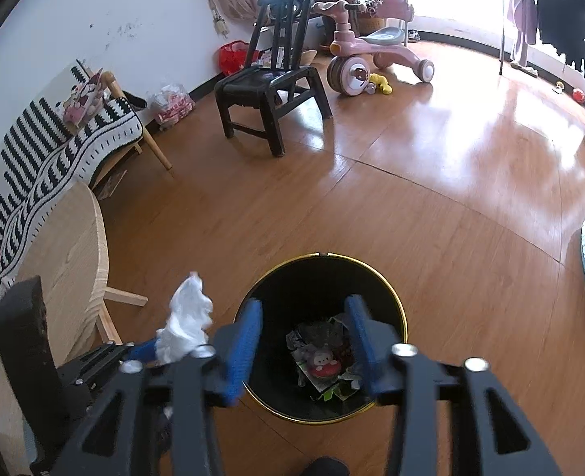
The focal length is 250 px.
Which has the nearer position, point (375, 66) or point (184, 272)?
point (184, 272)

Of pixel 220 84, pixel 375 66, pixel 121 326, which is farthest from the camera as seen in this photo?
pixel 375 66

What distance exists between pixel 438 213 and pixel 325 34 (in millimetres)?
2143

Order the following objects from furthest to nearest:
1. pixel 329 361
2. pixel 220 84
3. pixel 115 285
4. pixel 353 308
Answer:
pixel 220 84 > pixel 115 285 > pixel 329 361 > pixel 353 308

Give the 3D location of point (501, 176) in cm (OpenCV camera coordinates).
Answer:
(75.4, -22.9, 64.4)

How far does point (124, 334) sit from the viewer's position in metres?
0.692

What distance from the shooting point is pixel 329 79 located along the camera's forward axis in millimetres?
1070

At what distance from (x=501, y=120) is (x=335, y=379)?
136.4 cm

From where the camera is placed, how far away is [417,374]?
59mm

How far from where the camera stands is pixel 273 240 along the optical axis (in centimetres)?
73.8

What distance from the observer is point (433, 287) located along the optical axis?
53.4 centimetres

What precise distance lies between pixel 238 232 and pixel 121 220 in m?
0.779

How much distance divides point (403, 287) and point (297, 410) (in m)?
0.395

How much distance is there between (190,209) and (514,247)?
1.147 meters

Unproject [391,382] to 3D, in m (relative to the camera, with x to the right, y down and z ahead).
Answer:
(0.030, 0.044, 0.062)

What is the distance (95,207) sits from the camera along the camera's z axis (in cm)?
31.1

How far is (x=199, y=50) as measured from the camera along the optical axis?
1508mm

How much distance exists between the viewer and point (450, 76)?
1134 millimetres

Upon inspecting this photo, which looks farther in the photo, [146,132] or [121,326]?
[146,132]

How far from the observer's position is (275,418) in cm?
46.3

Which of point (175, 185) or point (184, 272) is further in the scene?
point (175, 185)

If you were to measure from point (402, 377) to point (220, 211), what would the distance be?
0.873 m

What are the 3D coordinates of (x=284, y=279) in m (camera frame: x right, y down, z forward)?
(-0.012, 0.068, 0.401)
